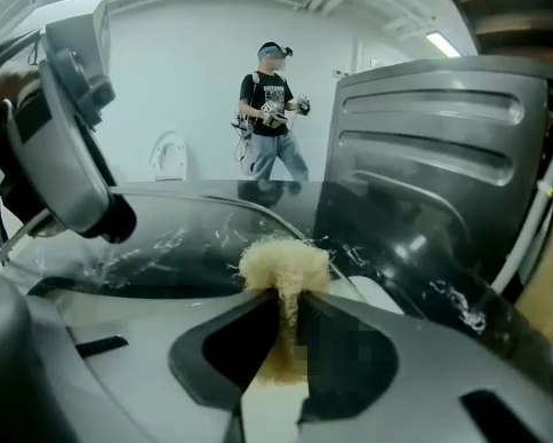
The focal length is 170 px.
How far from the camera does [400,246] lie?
0.163m

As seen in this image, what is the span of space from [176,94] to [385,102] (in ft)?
6.435

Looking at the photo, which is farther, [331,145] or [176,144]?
[176,144]

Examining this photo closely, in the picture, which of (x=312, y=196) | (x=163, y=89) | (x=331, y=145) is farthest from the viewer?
(x=163, y=89)

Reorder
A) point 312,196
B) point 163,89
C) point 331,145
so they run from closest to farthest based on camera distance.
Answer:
point 312,196
point 331,145
point 163,89

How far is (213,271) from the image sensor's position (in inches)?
4.92

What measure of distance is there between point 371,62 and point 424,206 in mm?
2536

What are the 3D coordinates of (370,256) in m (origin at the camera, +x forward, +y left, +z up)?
(0.149, -0.088, -0.034)

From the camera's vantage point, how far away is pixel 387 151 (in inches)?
12.37

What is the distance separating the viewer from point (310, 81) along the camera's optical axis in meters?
1.546

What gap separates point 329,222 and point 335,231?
0.069ft

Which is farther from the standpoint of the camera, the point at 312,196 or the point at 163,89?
the point at 163,89

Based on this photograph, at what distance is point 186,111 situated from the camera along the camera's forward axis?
147.9 cm

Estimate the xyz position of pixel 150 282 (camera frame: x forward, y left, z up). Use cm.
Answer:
(10.8, 9.1, -4.4)

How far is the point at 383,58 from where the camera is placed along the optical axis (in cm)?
148.9

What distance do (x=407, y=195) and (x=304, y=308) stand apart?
0.327 metres

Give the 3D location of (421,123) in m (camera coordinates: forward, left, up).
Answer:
(0.230, -0.267, 0.179)

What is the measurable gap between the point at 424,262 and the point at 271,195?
234 mm

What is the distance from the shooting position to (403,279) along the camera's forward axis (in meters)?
0.122

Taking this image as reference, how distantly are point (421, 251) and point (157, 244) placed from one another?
0.271m

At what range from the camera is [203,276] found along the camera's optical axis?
12.0 centimetres

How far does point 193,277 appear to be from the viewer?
0.387 feet

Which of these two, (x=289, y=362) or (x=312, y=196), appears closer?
(x=289, y=362)
